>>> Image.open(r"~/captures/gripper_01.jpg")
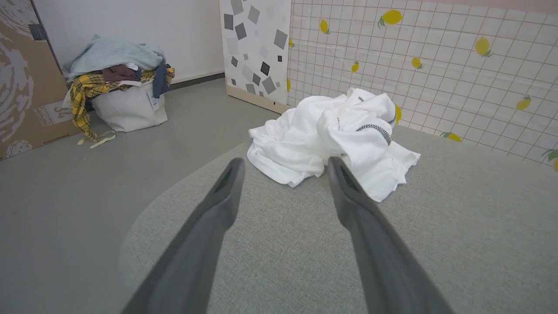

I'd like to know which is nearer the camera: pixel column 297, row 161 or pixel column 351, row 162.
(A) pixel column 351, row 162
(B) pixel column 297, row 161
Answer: (A) pixel column 351, row 162
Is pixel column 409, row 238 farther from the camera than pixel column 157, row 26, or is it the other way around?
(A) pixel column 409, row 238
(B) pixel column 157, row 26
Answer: (B) pixel column 157, row 26
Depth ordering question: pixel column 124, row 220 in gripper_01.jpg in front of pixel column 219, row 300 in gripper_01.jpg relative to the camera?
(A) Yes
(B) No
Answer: (B) No
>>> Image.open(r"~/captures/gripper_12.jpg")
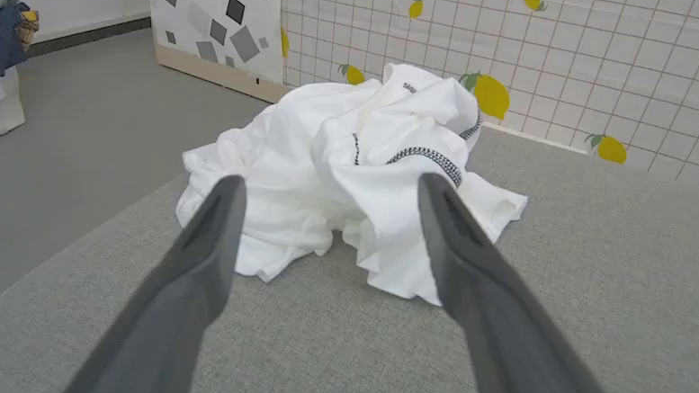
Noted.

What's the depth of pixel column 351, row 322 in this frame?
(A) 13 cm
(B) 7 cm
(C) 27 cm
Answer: (C) 27 cm
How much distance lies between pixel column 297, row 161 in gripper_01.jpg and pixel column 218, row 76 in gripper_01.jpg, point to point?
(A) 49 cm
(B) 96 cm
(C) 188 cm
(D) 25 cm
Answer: (C) 188 cm
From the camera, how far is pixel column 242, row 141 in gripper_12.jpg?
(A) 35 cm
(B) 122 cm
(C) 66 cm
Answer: (A) 35 cm
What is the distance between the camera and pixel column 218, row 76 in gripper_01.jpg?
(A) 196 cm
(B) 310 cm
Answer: (A) 196 cm
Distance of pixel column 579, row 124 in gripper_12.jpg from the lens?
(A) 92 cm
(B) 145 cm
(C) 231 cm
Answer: (A) 92 cm
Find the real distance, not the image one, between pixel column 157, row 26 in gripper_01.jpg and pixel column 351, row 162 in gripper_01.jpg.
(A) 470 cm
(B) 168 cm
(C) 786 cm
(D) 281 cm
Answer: (B) 168 cm
